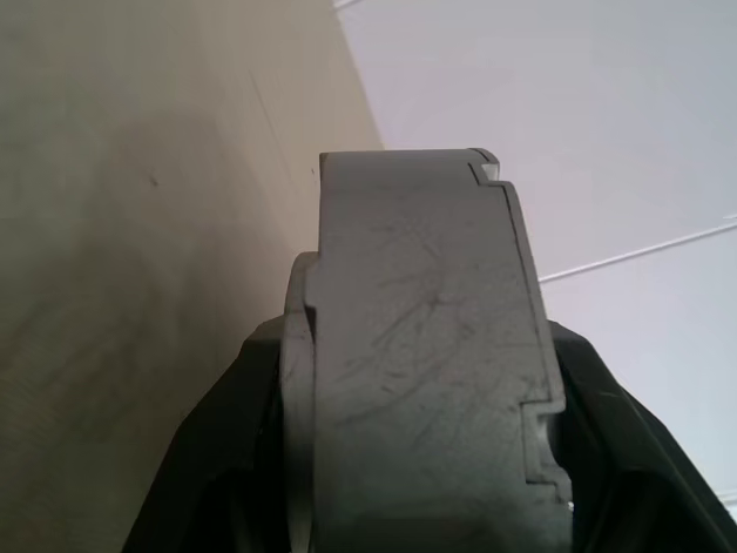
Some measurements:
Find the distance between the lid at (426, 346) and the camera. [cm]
That's 6.4 cm.
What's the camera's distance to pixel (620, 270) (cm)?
Approximately 55.0 cm.
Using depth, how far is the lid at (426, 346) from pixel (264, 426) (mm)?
~24 mm
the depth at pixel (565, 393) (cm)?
About 6.5 cm from the camera.
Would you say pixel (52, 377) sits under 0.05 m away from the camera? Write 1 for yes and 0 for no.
0
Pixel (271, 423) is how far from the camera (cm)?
6.2 cm or so.
